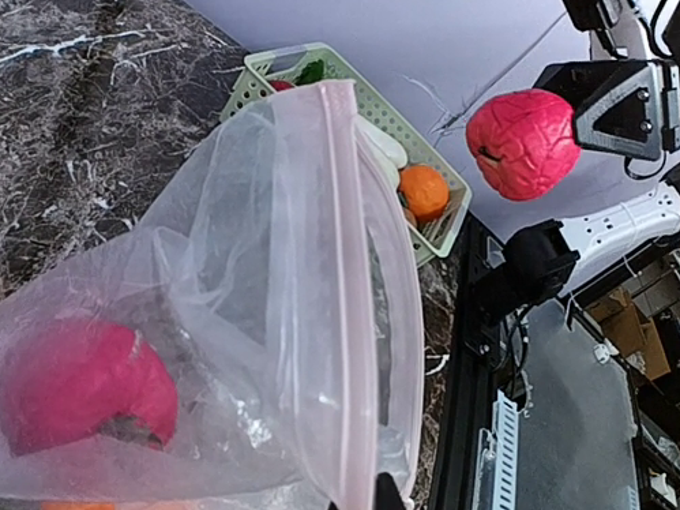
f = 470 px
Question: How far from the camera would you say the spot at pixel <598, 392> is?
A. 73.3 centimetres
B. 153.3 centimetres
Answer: A

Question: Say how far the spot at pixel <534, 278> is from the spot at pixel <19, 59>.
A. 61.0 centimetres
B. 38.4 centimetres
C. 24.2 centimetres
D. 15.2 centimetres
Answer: A

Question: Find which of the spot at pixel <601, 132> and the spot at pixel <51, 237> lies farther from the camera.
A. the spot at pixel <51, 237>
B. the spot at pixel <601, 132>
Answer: A

